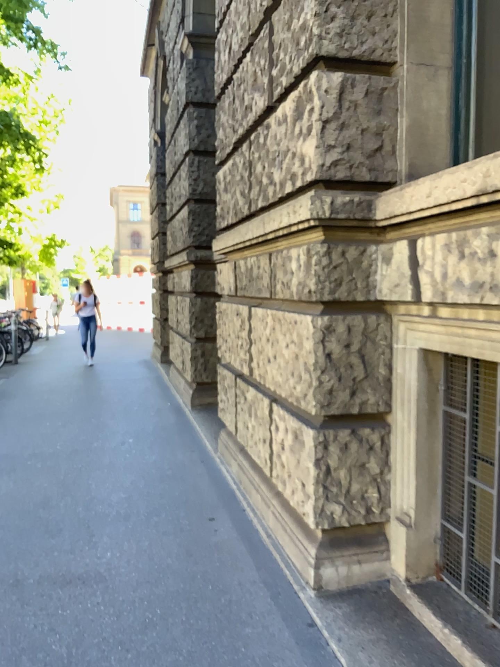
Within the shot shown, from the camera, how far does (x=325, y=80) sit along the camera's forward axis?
2330 mm

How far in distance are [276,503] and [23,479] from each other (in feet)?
7.17

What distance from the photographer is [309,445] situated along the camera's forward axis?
2504 mm

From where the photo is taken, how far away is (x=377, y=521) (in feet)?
8.52

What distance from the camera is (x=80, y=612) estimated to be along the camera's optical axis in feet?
8.15

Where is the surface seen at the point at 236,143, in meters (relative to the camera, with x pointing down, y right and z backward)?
(-1.22, -0.09, -3.66)

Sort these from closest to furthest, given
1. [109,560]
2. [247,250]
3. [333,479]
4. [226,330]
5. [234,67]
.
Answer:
1. [333,479]
2. [109,560]
3. [247,250]
4. [234,67]
5. [226,330]

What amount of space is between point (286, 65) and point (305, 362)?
1.42m

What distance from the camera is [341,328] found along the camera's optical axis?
2465 mm

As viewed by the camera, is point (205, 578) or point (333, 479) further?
point (205, 578)

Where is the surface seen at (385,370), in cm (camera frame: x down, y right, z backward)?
(17, 60, -251)

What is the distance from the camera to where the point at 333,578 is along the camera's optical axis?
8.35 ft

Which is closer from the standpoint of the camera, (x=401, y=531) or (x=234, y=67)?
(x=401, y=531)

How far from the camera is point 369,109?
2.41 m

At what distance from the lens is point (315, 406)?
2.45m

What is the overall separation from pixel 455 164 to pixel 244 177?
140 cm

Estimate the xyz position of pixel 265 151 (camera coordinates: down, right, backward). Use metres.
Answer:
(-0.97, 0.08, -3.03)

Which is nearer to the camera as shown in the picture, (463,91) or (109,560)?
(463,91)

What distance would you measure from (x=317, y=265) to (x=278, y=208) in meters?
0.52

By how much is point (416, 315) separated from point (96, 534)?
2232 millimetres

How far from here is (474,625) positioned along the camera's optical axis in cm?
208

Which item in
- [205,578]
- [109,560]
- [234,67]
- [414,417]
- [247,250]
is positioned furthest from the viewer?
[234,67]

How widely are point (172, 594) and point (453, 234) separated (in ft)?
6.54
